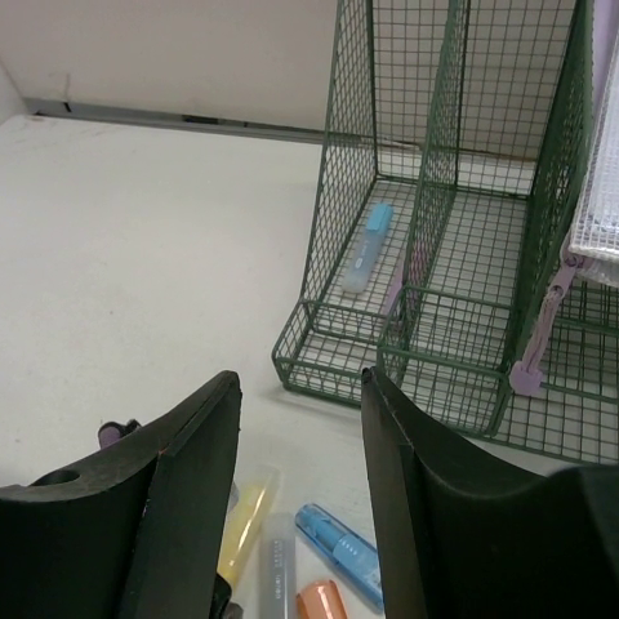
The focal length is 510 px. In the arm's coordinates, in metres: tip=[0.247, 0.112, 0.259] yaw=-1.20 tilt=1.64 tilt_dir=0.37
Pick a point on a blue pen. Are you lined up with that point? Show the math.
Blue pen: pixel (368, 245)
Where the gripper would land if it went straight down: (359, 602)
Offset right in the picture ≈ 0.028 m
Offset up in the picture ≈ 0.310 m
Picture right, in the arm's axes = (cos(yaw), sin(yaw)) = (cos(-1.20), sin(-1.20)) = (0.362, -0.932)
Picture up, in the arm's axes = (-sin(yaw), cos(yaw)) = (0.932, 0.362)
Move = offset right * picture right + offset up * picture up = 0.028 * (0.362, -0.932) + 0.310 * (0.932, 0.362) = (0.299, 0.086) m
Target = tip + move = (0.247, 0.112) + (0.299, 0.086) = (0.546, 0.198) m
Distance to move = sqrt(0.299^2 + 0.086^2) = 0.311 m
Lined up (within 0.02 m)? 0.311 >= 0.02, so no
